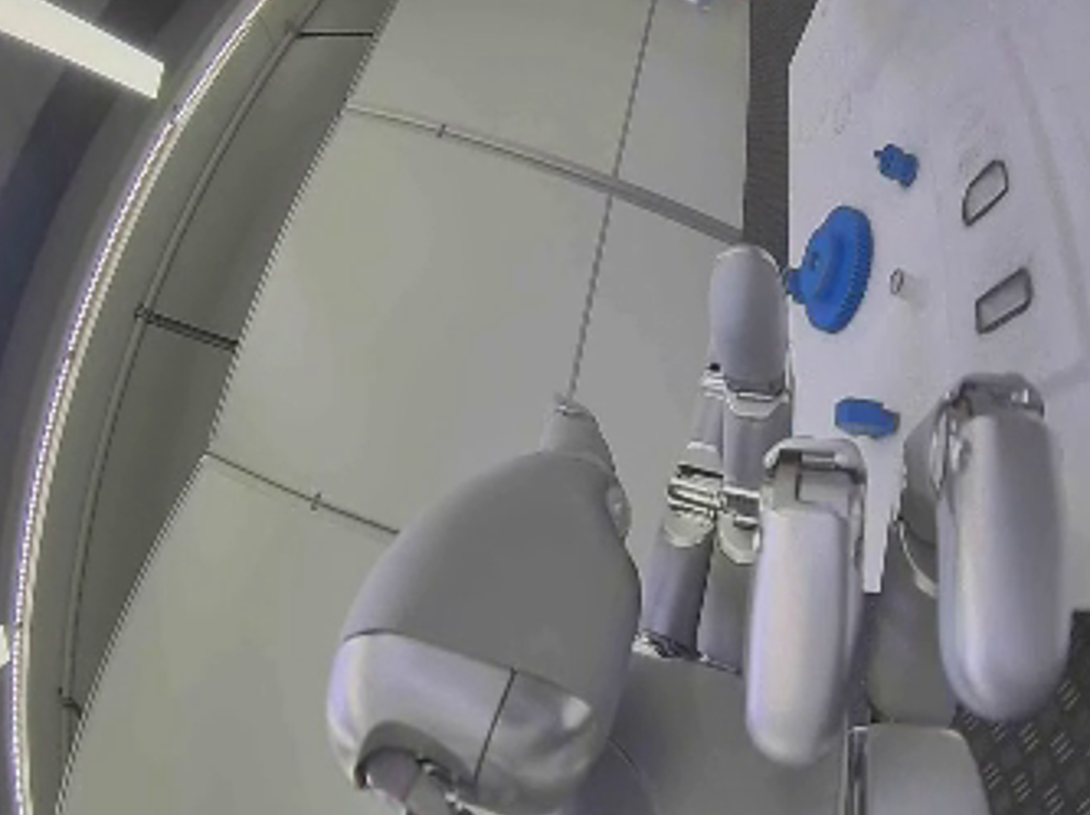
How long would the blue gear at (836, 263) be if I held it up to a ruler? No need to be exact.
about 4 cm
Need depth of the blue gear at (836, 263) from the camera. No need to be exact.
about 19 cm
